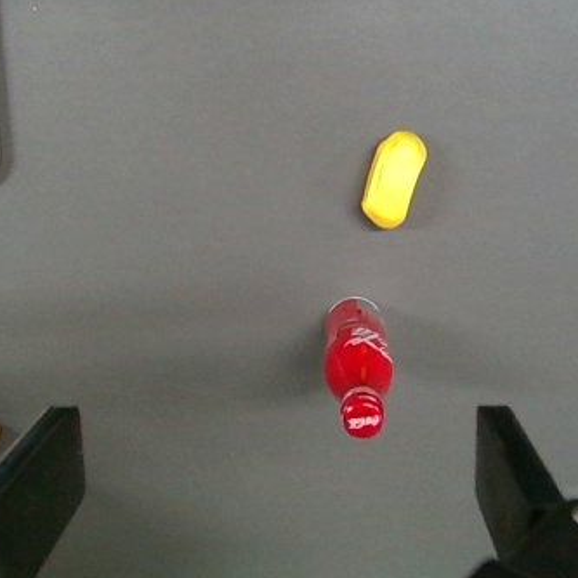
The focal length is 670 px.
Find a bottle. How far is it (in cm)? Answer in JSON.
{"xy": [358, 354], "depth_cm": 49.4}
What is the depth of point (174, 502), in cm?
64.6
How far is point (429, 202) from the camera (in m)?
0.602
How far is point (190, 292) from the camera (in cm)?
61.6
